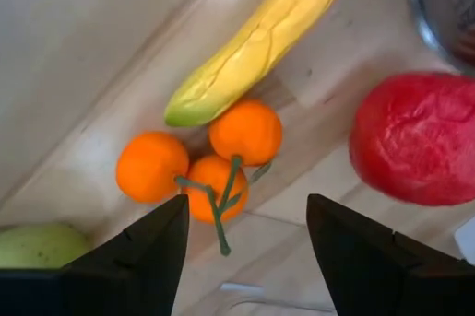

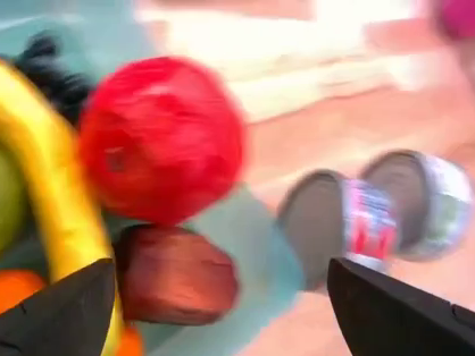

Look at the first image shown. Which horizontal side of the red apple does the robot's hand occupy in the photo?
Left.

